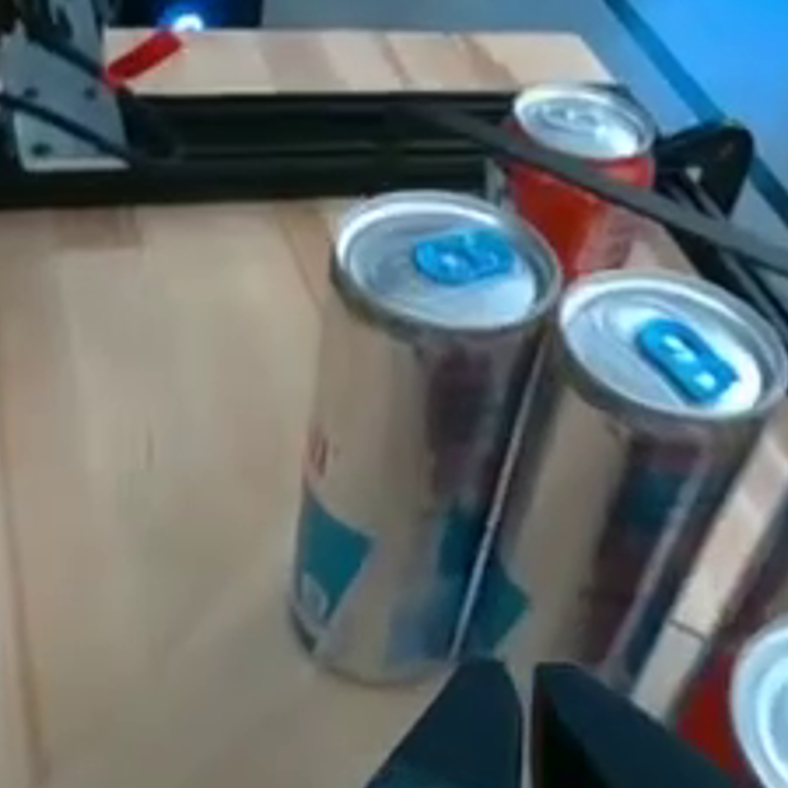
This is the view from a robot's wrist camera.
Question: After rotating this photo by 360 degrees, is the red can at (x=579, y=120) to the left or right of the blue-and-silver can at (x=439, y=267)?
Answer: right

Question: Would it be a mistake to say the blue-and-silver can at (x=439, y=267) is farther from the camera than the red can at (x=579, y=120)?
Answer: yes

Question: Explaining to a person looking back at the camera: is the red can at (x=579, y=120) on their right or left relative to the blue-and-silver can at (x=439, y=267)?
Answer: left

Question: Applying a synthetic depth-of-field filter focused right near the lens, which would lose more detail, the blue-and-silver can at (x=439, y=267) or the red can at (x=579, y=120)?
Answer: the red can

